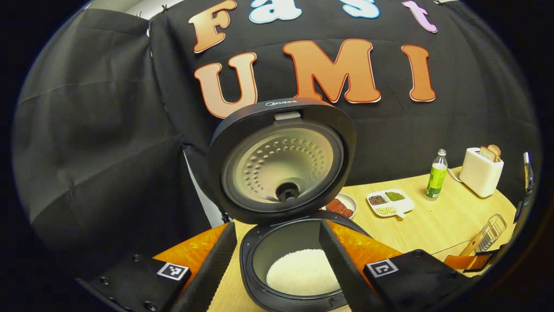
Q: Please identify which of the surface at (359,98) and the dark round rice cooker near (286,275) is nearest the camera.
A: dark round rice cooker near (286,275)
Q: distance from camera to the surface at (321,204) in inches? Just the number.
A: 13.2
Q: Does the surface at (273,47) appear deeper in the image than the surface at (328,143)? Reply YES or NO.
A: YES
Q: I need the actual distance from the surface at (223,33) to the dark round rice cooker near (286,275), not the on-screen one. Measure in inches. Just the number.
A: 38.0
Q: Checking: how far is the surface at (223,33) from my camera right now in inches? Just the number.
A: 22.7
Q: How far from the surface at (356,84) is the surface at (321,204) in inches? Just the number.
A: 20.0
Q: Is the surface at (284,47) in excess of 9 in from the lens? Reply YES or NO.
A: YES
Q: Kindly provide the distance between the surface at (328,143) and the surface at (273,47). Measure in inches. Just the number.
A: 22.0
